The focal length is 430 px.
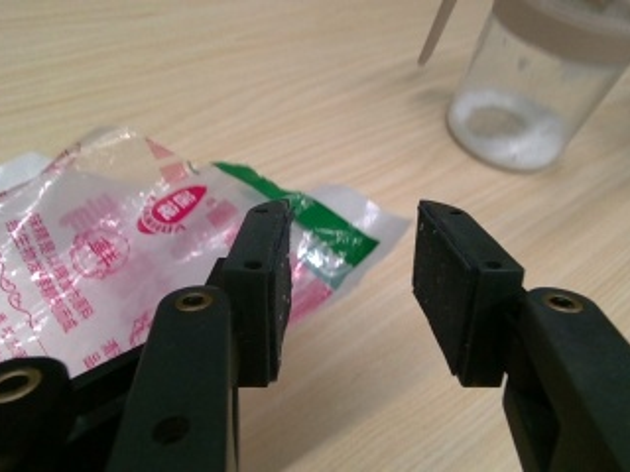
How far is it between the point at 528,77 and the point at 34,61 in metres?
0.298

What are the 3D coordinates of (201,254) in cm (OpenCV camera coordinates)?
(-4.3, 0.7, 16.3)

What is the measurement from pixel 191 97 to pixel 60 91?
0.076 m

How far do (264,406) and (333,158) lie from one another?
0.147m

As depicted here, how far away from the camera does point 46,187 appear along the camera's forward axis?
0.159m

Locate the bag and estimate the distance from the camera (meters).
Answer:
[77, 258], 0.152 meters

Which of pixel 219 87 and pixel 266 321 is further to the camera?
pixel 219 87

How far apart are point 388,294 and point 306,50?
21.5cm

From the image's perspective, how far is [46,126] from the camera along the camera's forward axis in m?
0.240

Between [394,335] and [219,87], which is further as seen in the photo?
[219,87]

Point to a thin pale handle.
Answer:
[436,30]

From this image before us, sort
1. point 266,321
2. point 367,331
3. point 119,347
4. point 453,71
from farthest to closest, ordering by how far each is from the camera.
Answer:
1. point 453,71
2. point 367,331
3. point 119,347
4. point 266,321

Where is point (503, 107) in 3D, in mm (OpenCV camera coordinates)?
(108, -74, 242)

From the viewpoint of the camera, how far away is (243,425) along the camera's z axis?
15.8 centimetres

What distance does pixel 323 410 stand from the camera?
0.165m

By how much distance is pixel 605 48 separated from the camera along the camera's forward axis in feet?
0.671

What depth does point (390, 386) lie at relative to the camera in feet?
0.572

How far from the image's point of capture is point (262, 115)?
272 millimetres

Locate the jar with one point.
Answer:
(548,81)

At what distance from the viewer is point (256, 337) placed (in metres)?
0.081
